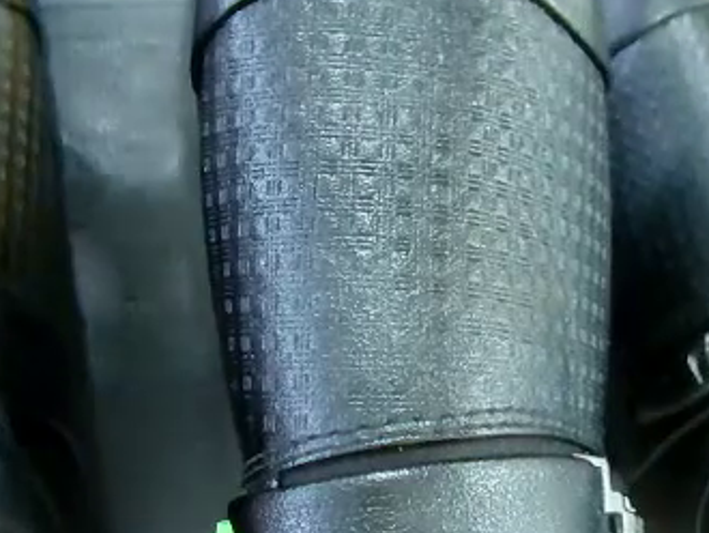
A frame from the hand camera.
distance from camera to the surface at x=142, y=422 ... 0.228 m
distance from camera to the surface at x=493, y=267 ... 0.109 m
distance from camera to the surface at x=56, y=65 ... 0.209 m
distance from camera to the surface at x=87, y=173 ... 0.216 m
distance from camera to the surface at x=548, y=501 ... 0.101 m
